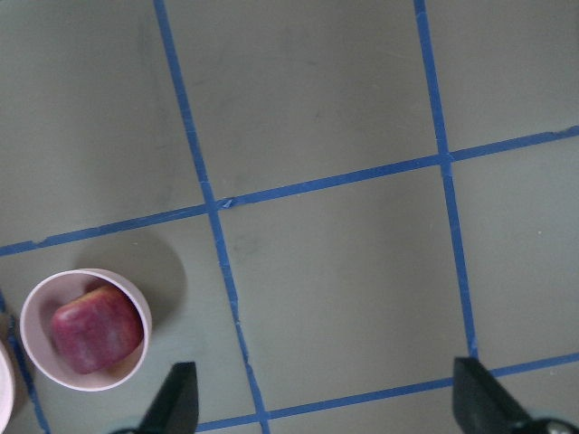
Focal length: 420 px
**How far is the bowl at pixel <36, 316> located from the apple at pixel <96, 330>? (in cm)**
7.7

**How far is the spot at pixel <337, 34> located from the spot at pixel <456, 383>? (in cm)**
33.3

**How far is the spot at pixel <479, 139> located from the spot at pixel <488, 179>? (in cm)**
4.0

**How far is the spot at pixel <34, 379> located from the spot at pixel <225, 213>? (in cm)**
28.6

**How much distance separates the camera from the bowl at pixel <36, 316>? (in cm)**
40.5

**How far into the scene is the spot at pixel <456, 383>, counting from the camera? (in cm)**
14.4

**What's the z-distance of the apple at pixel <96, 330> from the camera? (in cm)**
37.6

**Guess how far the spot at pixel <337, 34> is from the lens. (in cm)**
38.7

